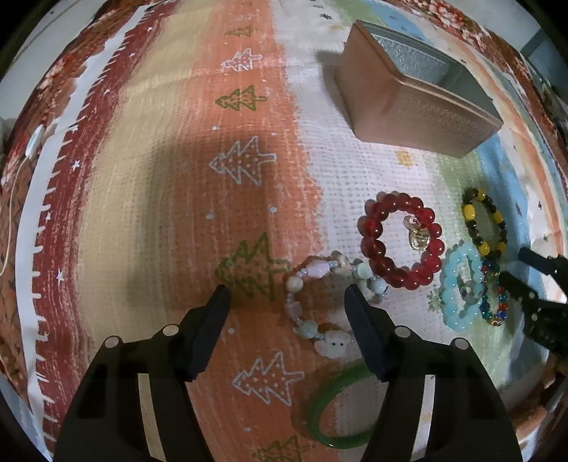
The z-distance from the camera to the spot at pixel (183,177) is 0.130 m.
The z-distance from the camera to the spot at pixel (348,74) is 0.144 m.
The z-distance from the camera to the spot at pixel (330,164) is 0.143 m.
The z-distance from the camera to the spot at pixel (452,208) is 0.155 m.
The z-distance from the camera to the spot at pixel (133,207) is 0.122 m.
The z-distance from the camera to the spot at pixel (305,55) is 0.173 m.
